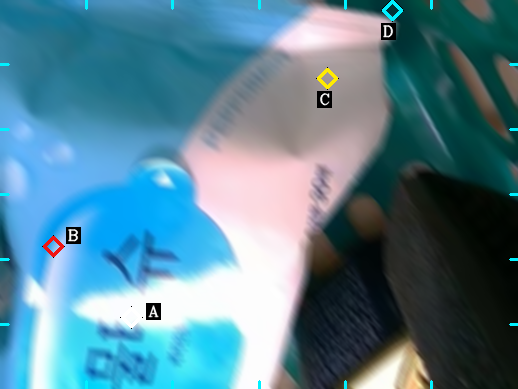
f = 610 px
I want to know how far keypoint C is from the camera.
0.125 m.
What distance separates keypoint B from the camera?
0.114 m.
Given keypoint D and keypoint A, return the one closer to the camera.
Keypoint A.
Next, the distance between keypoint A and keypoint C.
0.063 m.
